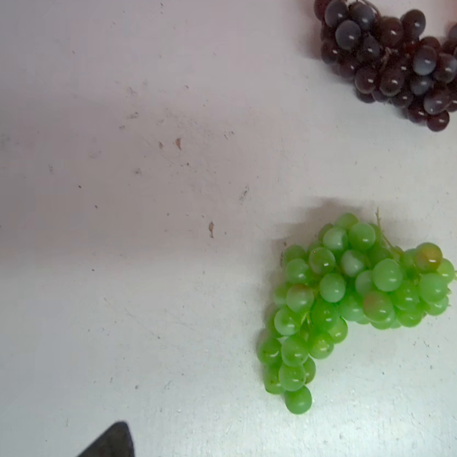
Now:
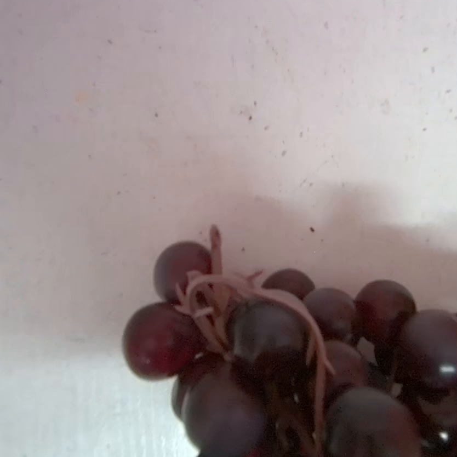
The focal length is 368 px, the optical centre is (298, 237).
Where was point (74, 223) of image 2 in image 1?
[273, 21]
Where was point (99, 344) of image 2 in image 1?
[280, 66]
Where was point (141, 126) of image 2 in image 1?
out of view
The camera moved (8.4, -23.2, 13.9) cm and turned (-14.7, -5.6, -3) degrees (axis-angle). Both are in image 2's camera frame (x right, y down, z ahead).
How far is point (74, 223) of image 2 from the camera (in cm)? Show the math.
Same point in image 1: (273, 21)
Lens distortion: small, but non-square pixels can throw off triangulation
Estimated depth ≈ 10.9 cm
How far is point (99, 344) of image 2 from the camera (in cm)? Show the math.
Same point in image 1: (280, 66)
Lens distortion: small, but non-square pixels can throw off triangulation
Estimated depth ≈ 11.5 cm
